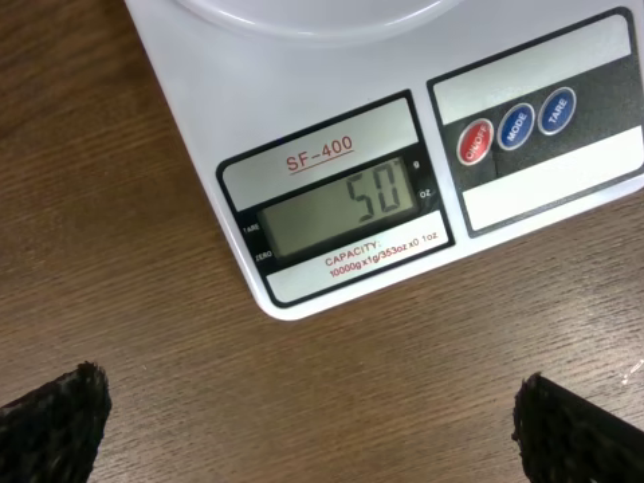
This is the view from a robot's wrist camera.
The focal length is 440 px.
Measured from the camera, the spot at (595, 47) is 14 cm away.
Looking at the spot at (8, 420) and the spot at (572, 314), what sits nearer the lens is the spot at (8, 420).
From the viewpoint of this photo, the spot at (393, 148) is 15 cm away.
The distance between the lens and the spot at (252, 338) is 18 cm.
